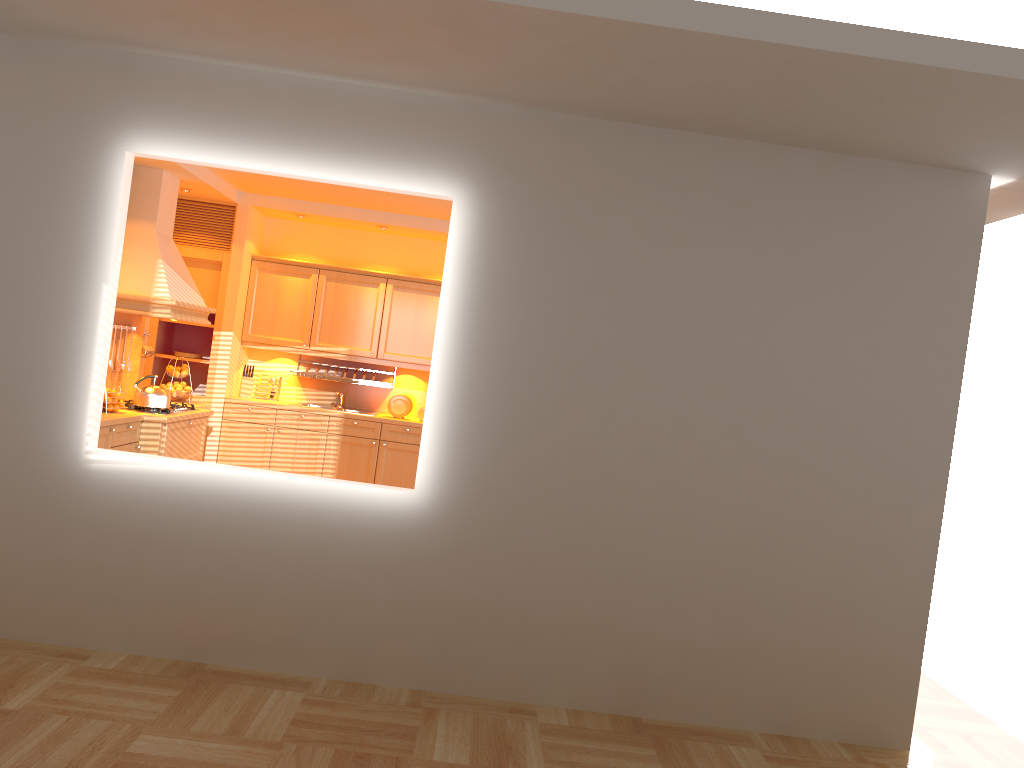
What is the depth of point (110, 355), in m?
6.321
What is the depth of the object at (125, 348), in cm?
658.9
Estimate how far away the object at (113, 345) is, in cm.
639.3
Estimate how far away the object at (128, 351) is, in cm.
669.5
